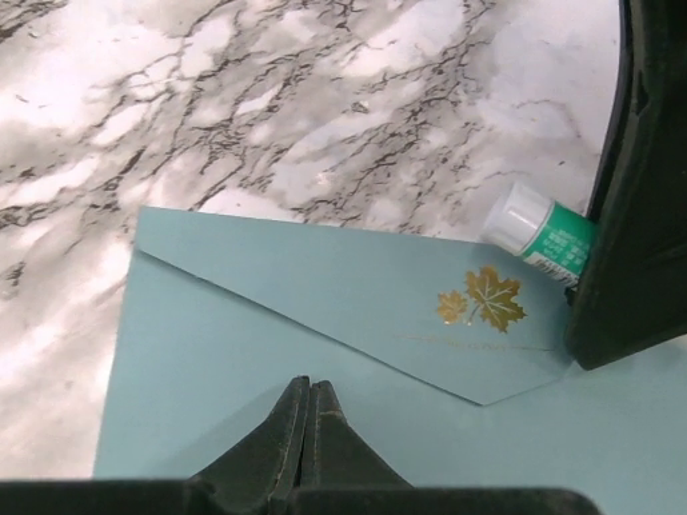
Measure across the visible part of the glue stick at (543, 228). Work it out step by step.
Physical span ≈ 1.8 cm
Endpoints: (525, 261), (557, 203)
Span in the image = √((557 - 525)² + (261 - 203)²) = 66 px
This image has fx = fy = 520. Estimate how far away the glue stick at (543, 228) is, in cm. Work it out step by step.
Distance = focal length · physical span / span in the image = 520 · 1.8 / 66 = 14.2 cm
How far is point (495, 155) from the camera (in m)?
0.201
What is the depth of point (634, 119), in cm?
11.2
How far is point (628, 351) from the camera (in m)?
0.149
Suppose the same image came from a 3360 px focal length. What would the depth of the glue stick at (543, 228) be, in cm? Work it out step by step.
Distance = focal length · physical span / span in the image = 3360 · 1.8 / 66 = 91.6 cm
